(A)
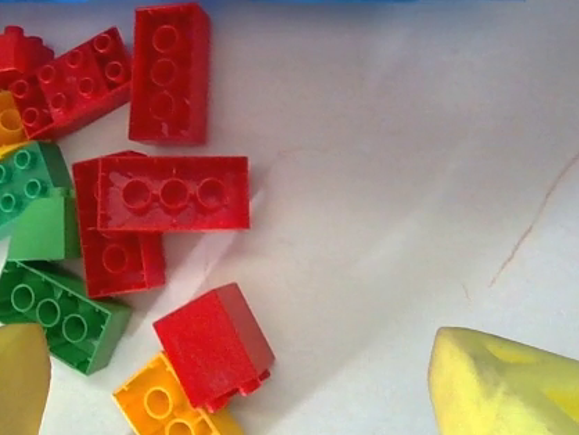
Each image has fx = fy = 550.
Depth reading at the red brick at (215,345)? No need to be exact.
219 mm

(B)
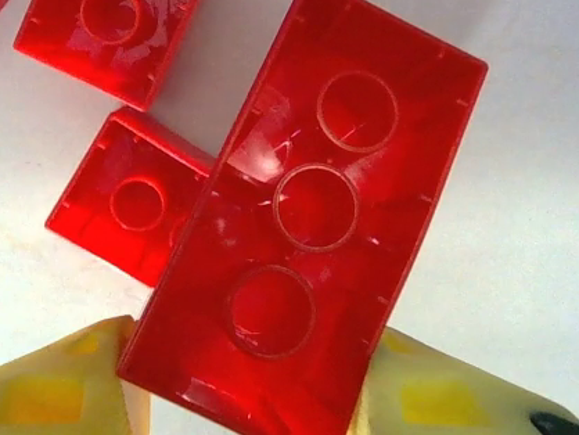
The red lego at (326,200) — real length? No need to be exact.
65 mm

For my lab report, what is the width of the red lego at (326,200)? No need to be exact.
31 mm

